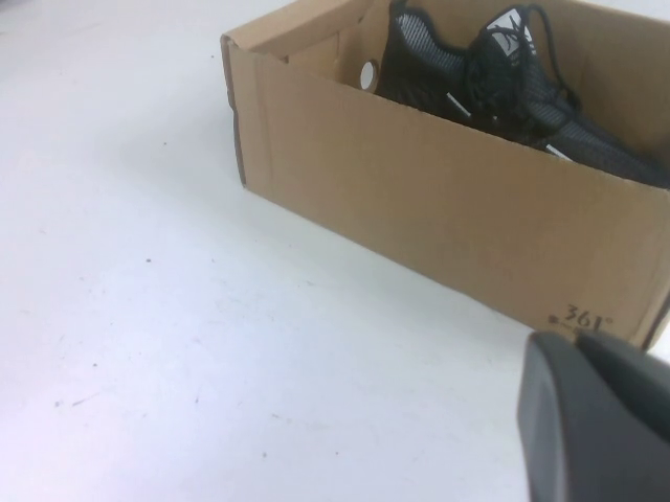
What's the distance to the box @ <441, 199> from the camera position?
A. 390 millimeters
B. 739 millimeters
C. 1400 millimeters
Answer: A
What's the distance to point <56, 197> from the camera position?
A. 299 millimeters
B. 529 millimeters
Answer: B
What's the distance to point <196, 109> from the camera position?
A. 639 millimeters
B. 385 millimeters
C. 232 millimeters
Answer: A
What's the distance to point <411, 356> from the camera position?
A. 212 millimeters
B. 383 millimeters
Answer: B
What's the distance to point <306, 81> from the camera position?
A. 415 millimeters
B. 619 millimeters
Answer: A
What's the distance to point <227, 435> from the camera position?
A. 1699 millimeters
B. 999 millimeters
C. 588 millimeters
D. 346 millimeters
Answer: D
